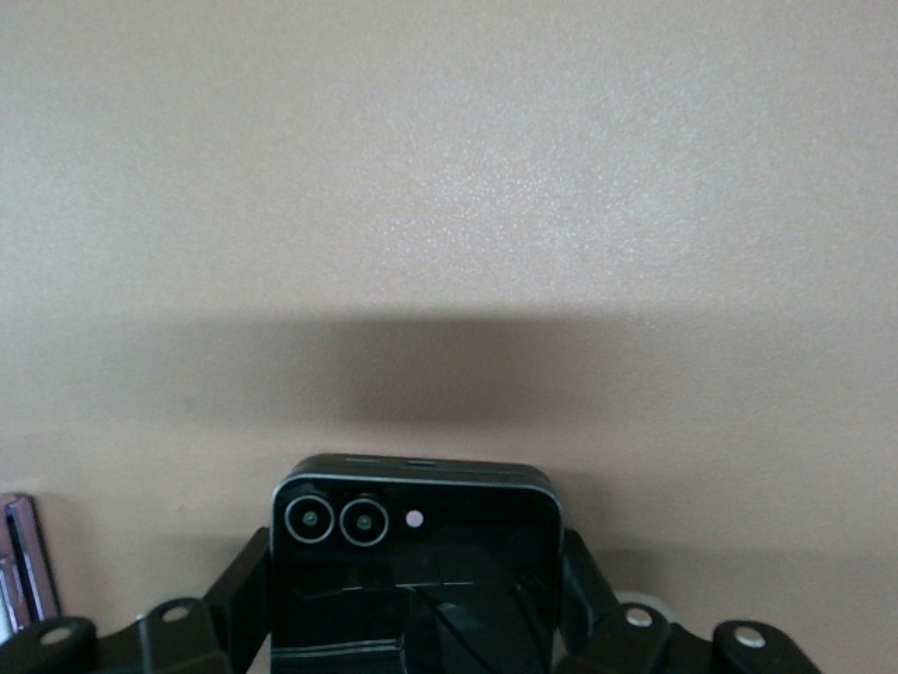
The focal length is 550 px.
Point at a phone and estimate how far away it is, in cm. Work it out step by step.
Location: (416, 565)
Opposite edges: (272, 563), (559, 567)
Size in pixels = √((559 - 272)² + (567 - 563)²) = 287 px
Physical size ≈ 7.1 cm
Distance = focal length · physical size / size in pixels = 550 · 7.1 / 287 = 13.6 cm
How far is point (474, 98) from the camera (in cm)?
13.5
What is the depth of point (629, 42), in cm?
13.0
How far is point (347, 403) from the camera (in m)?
0.146
